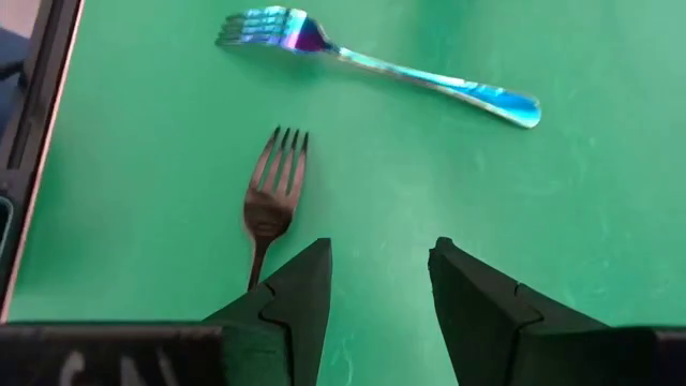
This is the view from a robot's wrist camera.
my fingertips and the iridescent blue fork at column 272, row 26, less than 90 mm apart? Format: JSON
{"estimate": false}
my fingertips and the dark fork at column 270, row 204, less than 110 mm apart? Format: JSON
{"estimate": true}
